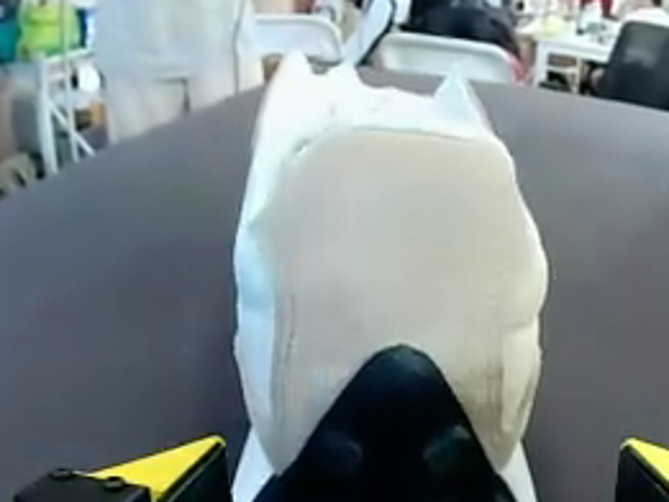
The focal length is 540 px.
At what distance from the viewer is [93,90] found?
2.055 metres

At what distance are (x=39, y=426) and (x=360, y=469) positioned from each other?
0.150 m

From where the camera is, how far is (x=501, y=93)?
76.5 centimetres

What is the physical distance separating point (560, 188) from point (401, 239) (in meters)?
0.357

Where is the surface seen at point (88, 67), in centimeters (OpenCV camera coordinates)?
(-103.1, -73.3, 196.3)

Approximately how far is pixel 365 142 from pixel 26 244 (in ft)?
1.005

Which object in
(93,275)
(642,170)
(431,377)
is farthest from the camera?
(642,170)

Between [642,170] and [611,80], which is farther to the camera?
[611,80]

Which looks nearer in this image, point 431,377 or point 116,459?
point 431,377

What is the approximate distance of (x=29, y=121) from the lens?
1.804 meters

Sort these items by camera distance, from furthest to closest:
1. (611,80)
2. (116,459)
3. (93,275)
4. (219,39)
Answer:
1. (611,80)
2. (219,39)
3. (93,275)
4. (116,459)

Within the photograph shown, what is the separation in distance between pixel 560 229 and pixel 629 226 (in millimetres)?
59

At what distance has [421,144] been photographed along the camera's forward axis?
3.87 inches

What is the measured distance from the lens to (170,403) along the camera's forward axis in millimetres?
199

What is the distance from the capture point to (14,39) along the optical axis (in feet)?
5.433

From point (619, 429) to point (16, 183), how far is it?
2002 mm

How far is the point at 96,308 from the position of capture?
257 millimetres

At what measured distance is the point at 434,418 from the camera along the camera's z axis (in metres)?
0.095

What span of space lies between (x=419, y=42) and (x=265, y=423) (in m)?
1.403

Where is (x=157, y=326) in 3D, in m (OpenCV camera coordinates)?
(-0.084, 0.035, 0.244)

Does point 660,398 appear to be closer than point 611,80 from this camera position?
Yes

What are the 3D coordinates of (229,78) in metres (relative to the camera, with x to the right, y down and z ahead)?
(-0.237, -0.372, 1.119)

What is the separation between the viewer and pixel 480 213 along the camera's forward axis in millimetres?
98
